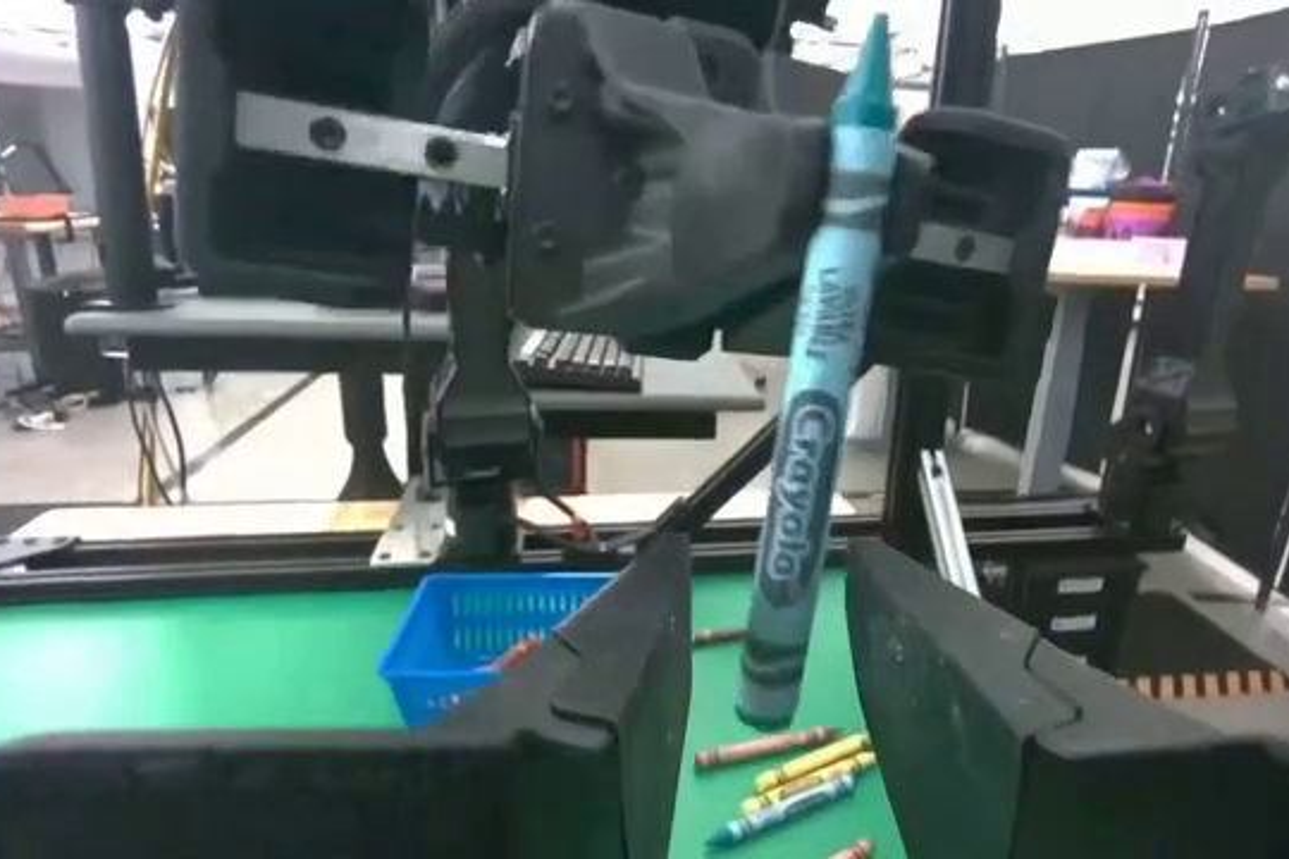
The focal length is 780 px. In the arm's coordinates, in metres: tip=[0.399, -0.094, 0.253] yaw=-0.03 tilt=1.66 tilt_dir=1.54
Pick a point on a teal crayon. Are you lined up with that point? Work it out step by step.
Teal crayon: at (796, 454)
Where the gripper would land if lowered straight down: (773, 571)
Error right in the picture: about 0.001 m
Error up in the picture: about -0.007 m (as if seen from straight overhead; perspective puts the point's pixel above the landing spot)
Picture right, in the arm's axes = (cos(yaw), sin(yaw)) = (cos(-0.03), sin(-0.03)) = (1.000, -0.030)
Picture up, in the arm's axes = (-sin(yaw), cos(yaw)) = (0.030, 1.000)
Move = error right * picture right + error up * picture up = 0.001 * (1.000, -0.030) + (-0.007) * (0.030, 1.000) = (0.001, -0.007) m
Target = tip + move = (0.399, -0.094) + (0.001, -0.007) = (0.400, -0.101) m
Length of the move = sqrt(0.001^2 + (-0.007)^2) = 0.007 m
Lined up (within 0.02 m)? 0.007 < 0.02, so yes
